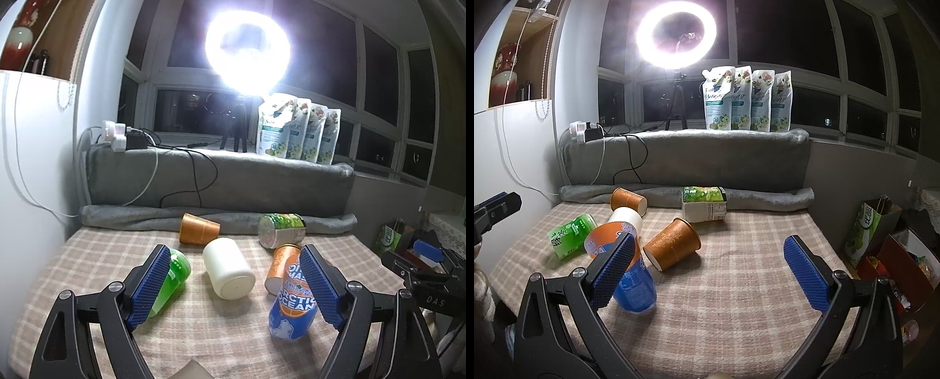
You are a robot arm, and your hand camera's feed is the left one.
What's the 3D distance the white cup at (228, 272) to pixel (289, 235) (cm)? 20.7 centimetres
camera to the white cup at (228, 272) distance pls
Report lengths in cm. 27.6 centimetres
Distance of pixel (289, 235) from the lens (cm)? 43.0 centimetres
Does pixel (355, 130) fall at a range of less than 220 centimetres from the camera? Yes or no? Yes
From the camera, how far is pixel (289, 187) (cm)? 54.1 centimetres
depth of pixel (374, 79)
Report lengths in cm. 120.1 centimetres
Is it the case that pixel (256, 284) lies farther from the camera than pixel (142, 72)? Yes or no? No
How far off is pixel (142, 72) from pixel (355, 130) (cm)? 161.6 centimetres
